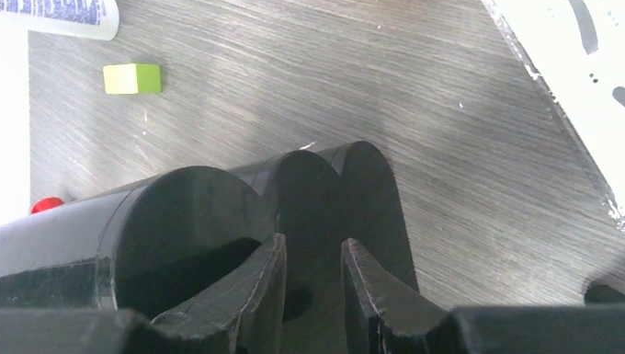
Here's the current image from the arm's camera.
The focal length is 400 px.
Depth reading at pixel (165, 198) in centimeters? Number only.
12.6
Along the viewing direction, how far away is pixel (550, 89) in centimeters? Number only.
19.7
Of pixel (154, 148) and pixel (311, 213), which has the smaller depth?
pixel (311, 213)
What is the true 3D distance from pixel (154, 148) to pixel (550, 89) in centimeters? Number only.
33.2
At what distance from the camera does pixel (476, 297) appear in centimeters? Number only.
23.2
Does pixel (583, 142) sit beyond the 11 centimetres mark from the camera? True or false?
true
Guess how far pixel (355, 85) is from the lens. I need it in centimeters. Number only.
25.8
